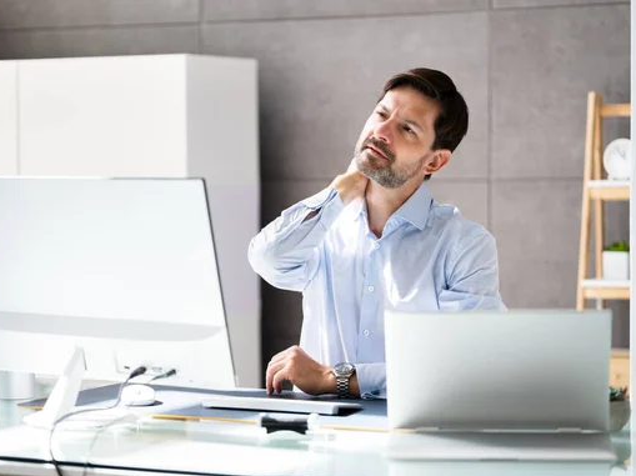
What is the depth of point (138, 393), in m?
2.553
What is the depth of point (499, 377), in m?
1.993
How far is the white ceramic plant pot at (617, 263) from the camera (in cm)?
453.1
